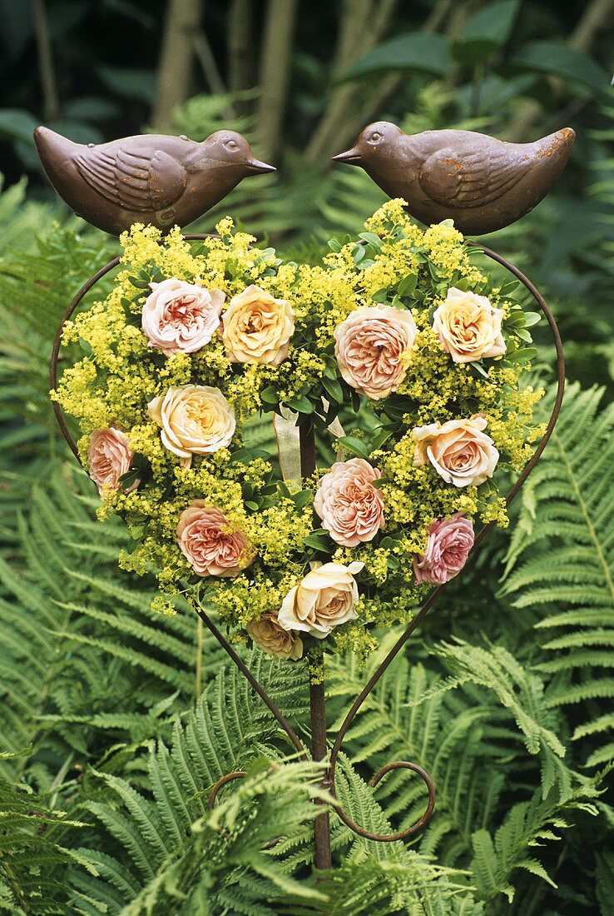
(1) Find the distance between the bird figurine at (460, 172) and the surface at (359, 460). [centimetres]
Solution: 23.2 cm
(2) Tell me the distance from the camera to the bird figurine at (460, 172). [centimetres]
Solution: 108.3 cm
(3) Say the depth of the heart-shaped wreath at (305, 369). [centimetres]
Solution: 106.7 cm
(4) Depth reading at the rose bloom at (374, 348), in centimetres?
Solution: 103.1 cm
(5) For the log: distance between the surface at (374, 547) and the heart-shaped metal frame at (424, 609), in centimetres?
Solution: 7.0 cm
